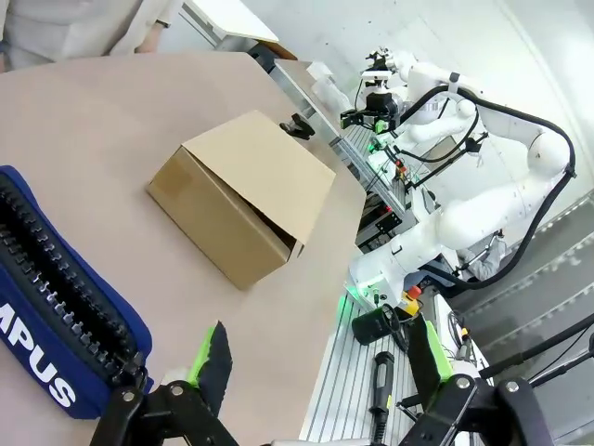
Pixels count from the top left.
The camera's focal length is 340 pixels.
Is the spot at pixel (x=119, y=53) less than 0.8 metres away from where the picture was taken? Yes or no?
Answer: yes
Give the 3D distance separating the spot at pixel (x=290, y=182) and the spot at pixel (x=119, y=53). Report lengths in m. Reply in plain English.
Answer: Around 0.407 metres, point to point.
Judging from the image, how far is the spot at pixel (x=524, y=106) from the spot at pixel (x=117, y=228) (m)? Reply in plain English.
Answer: 3.577 metres
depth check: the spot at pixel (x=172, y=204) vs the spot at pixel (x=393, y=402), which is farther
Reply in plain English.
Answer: The spot at pixel (x=393, y=402) is the more distant one.
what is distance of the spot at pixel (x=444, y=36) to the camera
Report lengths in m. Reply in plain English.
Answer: It's roughly 2.572 metres from the lens.
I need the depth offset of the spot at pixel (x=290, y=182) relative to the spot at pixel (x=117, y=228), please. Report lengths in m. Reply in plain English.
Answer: Depth difference is 0.117 metres.
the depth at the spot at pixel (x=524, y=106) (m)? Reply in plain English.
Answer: Looks like 2.640 metres.
